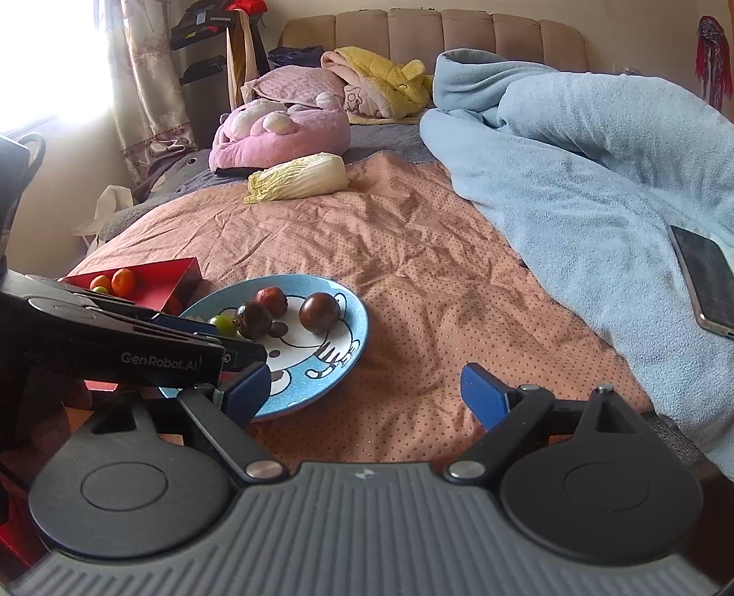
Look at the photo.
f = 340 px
What's the depth of the dotted pink bedspread at (413, 284) in this frame? (Unit: metres) A rough figure will do. Use a full sentence.
Answer: Looking through the camera, the dotted pink bedspread at (413, 284) is about 0.36 m away.
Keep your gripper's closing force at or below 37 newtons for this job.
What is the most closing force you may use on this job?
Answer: 37 newtons
Depth to the spot at (330, 350), please. (Unit: metres) A rough figure will do. Use a full sentence.
Answer: The spot at (330, 350) appears at a camera distance of 0.31 m.
The spot at (316, 428) or the spot at (248, 192), farther from camera? Use a full sentence.
Answer: Between the spot at (316, 428) and the spot at (248, 192), the greater distance from the camera belongs to the spot at (248, 192).
Work out whether the spot at (104, 184) or the spot at (528, 326) is the more distant one. Use a full sentence.
Answer: Of the spot at (104, 184) and the spot at (528, 326), the one sitting further away is the spot at (104, 184).
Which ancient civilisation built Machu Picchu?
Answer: The Inca
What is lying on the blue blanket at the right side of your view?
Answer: A smartphone
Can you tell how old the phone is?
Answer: No, I can't tell the phone's age from the photo.
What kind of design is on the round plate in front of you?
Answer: A cartoon animal face
